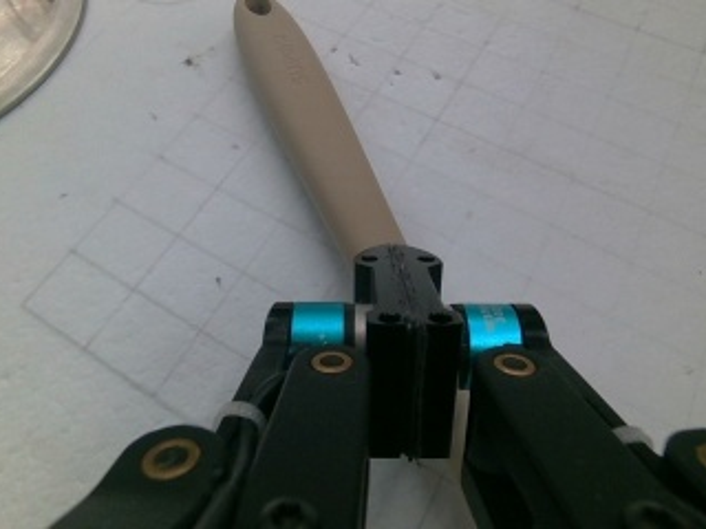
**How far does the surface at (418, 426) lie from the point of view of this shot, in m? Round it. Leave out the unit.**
0.08

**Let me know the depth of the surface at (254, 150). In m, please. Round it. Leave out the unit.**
0.15

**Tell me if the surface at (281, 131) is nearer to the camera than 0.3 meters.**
Yep.

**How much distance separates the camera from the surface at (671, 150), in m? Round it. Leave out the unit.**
0.16

